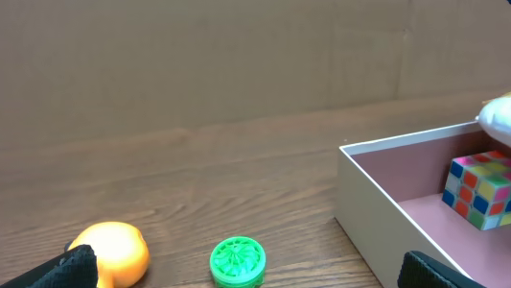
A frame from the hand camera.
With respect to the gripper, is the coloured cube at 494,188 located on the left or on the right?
Right

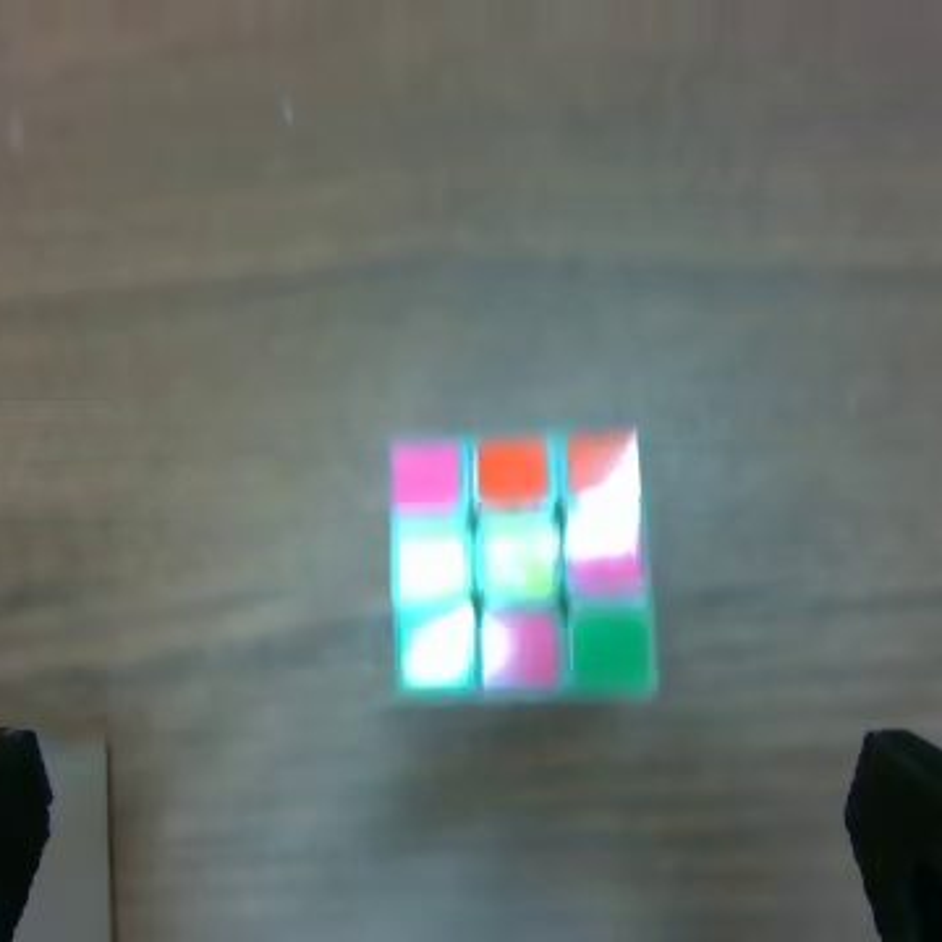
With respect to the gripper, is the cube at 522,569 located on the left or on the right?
Right

